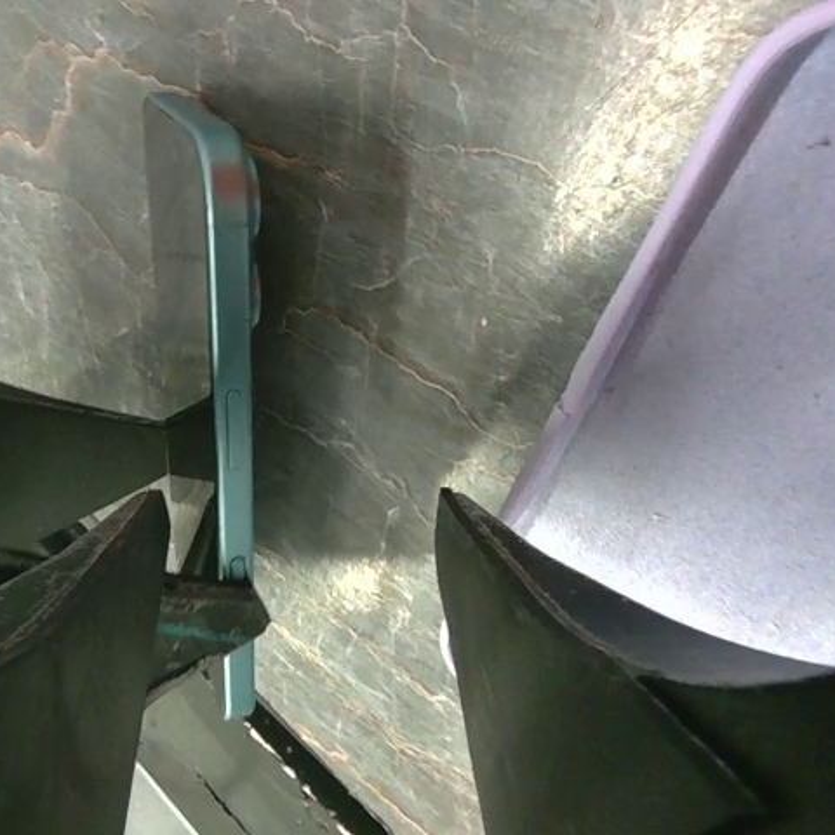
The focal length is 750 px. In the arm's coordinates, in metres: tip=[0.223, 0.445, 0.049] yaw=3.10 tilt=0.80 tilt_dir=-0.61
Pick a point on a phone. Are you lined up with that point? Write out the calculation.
Phone: at (197, 160)
Where the gripper would land if lowered vertically: (405, 436)
Error right in the picture ~ -0.034 m
Error up in the picture ~ 0.062 m
Picture right, in the arm's axes = (cos(yaw), sin(yaw)) = (cos(3.10), sin(3.10)) = (-0.999, 0.042)
Picture up, in the arm's axes = (-sin(yaw), cos(yaw)) = (-0.042, -0.999)
Move = error right * picture right + error up * picture up = -0.034 * (-0.999, 0.042) + 0.062 * (-0.042, -0.999) = (0.031, -0.063) m
New position = tip + move = (0.223, 0.445) + (0.031, -0.063) = (0.254, 0.382) m
Distance to move = sqrt(0.031**2 + (-0.063)**2) = 0.070 m
Lined up (within 0.02 m)? 0.070 >= 0.02, so no
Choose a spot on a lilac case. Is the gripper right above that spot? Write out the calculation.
Lilac case: at (787, 477)
Where the gripper would land if lowered vertically: (405, 436)
Error right in the picture ~ 0.075 m
Error up in the picture ~ 0.019 m (as if seen from straight overhead; perspective puts the point's pixel below the landing spot)
Picture right, in the arm's axes = (cos(yaw), sin(yaw)) = (cos(3.10), sin(3.10)) = (-0.999, 0.042)
Picture up, in the arm's axes = (-sin(yaw), cos(yaw)) = (-0.042, -0.999)
Move = error right * picture right + error up * picture up = 0.075 * (-0.999, 0.042) + 0.019 * (-0.042, -0.999) = (-0.076, -0.016) m
New position = tip + move = (0.223, 0.445) + (-0.076, -0.016) = (0.147, 0.429) m
Distance to move = sqrt((-0.076)**2 + (-0.016)**2) = 0.078 m
Lined up (within 0.02 m)? 0.078 >= 0.02, so no
